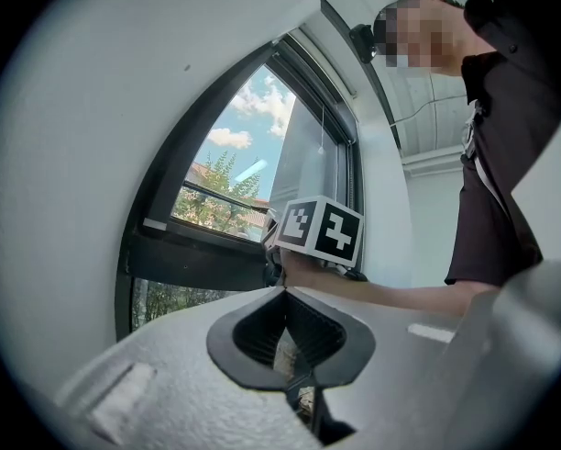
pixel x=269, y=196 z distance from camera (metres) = 0.540
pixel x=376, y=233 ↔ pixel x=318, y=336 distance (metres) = 0.669
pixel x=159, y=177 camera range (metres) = 0.150
